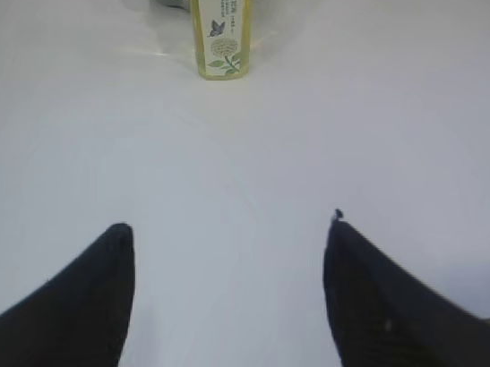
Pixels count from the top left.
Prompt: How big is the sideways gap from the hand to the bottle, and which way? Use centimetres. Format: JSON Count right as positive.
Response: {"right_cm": -0.5}

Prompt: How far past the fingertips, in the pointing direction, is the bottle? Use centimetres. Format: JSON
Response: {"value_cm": 34.4}

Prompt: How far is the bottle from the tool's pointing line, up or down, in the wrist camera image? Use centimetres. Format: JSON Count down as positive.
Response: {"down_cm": -3.4}

